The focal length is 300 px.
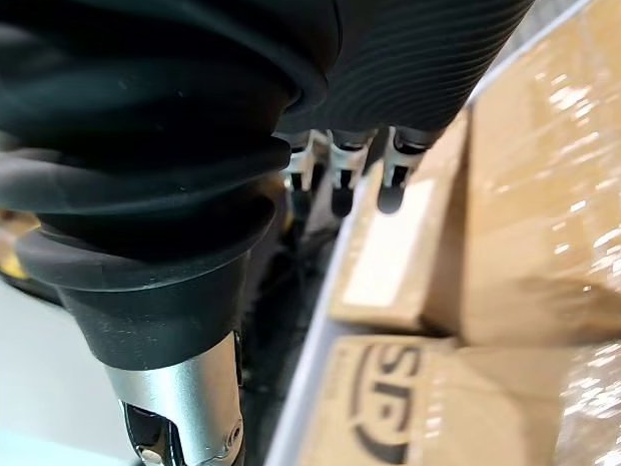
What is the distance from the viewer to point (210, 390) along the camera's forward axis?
0.079 metres

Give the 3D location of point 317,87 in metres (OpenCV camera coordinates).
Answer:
(0.001, -0.029, 0.062)

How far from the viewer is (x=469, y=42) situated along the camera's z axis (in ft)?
0.207

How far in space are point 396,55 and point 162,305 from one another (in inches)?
2.80

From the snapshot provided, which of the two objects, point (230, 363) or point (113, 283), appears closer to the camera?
point (113, 283)

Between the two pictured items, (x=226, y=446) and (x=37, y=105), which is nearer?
(x=37, y=105)

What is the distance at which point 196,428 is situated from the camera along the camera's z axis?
8.0cm

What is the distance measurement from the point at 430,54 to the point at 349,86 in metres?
0.018

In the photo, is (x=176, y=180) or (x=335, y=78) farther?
(x=335, y=78)

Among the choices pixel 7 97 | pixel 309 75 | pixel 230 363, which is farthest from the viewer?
pixel 230 363

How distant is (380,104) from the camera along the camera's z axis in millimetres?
82

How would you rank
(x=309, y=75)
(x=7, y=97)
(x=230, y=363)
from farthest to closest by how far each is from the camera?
(x=230, y=363), (x=309, y=75), (x=7, y=97)

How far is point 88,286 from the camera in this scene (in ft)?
0.170

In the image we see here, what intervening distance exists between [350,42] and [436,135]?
0.163 feet

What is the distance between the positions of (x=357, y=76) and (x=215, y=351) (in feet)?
0.245

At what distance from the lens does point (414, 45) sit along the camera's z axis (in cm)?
6.3

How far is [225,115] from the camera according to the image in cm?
5.3

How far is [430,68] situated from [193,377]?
9.1 cm

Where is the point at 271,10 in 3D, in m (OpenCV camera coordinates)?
(-0.006, -0.035, 0.049)

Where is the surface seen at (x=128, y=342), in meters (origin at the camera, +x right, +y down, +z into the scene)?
(-0.039, 0.024, 0.064)

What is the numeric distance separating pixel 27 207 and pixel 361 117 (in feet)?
0.253

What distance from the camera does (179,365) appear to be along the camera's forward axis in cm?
7.0

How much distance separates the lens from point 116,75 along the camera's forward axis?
1.59 inches
